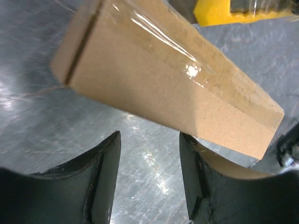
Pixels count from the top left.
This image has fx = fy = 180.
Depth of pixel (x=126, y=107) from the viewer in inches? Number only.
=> 3
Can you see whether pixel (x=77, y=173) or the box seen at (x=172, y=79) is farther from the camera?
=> box seen at (x=172, y=79)
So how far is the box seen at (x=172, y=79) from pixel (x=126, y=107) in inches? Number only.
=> 1
